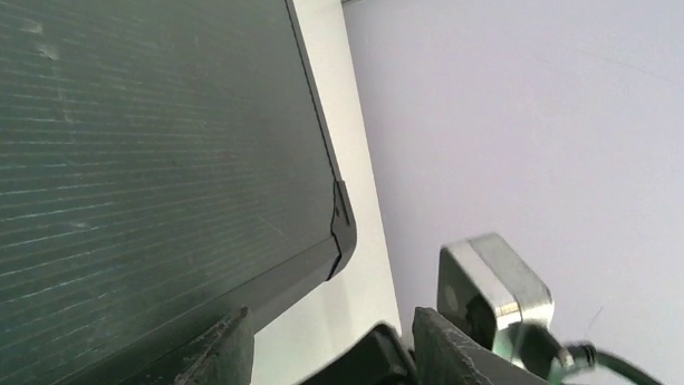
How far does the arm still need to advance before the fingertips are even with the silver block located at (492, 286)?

1.6 centimetres.

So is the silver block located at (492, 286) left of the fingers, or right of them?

Right.

